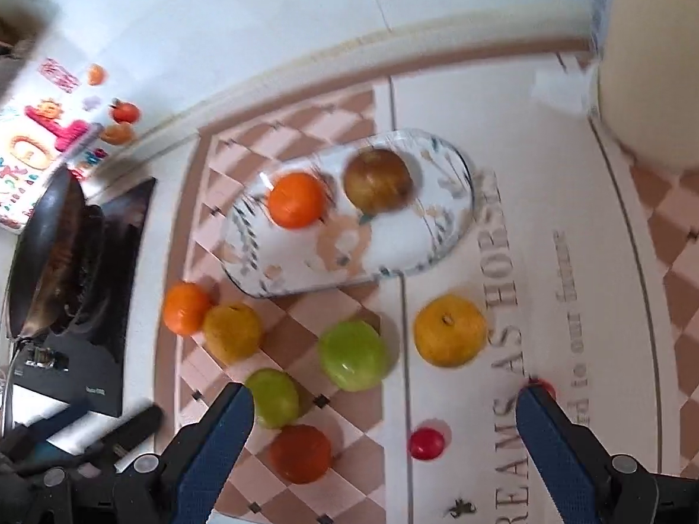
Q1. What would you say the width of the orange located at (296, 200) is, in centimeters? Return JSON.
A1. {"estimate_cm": 6.3}

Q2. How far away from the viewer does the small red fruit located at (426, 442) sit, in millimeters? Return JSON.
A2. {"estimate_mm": 273}

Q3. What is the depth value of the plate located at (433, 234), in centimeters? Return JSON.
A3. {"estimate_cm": 33.3}

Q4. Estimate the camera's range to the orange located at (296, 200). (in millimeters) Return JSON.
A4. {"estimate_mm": 339}

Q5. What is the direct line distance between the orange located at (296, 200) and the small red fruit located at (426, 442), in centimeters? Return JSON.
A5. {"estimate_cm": 24.7}

